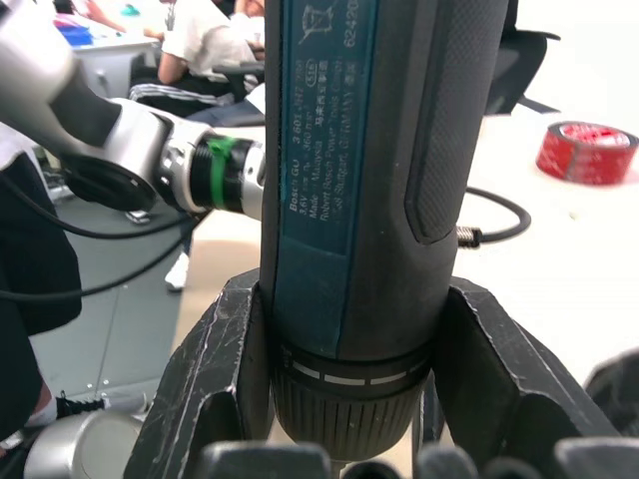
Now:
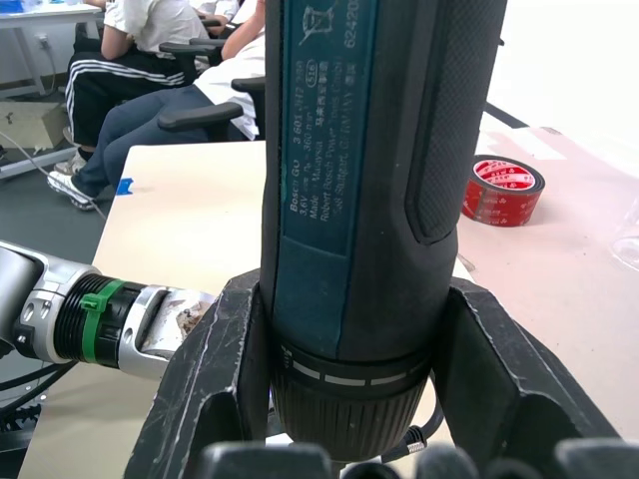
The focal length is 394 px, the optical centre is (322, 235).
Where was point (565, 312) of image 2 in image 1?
out of view
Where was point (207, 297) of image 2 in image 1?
hidden
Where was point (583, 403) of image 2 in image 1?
on the gripper
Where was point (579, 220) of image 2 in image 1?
out of view
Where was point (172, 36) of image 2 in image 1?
[223, 60]
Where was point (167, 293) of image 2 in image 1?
hidden
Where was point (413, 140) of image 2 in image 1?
on the gripper
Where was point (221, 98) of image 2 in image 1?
hidden
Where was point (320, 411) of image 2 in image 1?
on the gripper
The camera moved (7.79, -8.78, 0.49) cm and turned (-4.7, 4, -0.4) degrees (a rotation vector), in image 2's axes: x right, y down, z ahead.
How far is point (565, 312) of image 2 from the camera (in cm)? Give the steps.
Match in image 1: out of view, so can't triangulate
Depth by eye ≈ 37.9 cm
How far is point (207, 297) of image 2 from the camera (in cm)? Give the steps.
Match in image 1: hidden, so can't triangulate
Depth by eye ≈ 24.3 cm
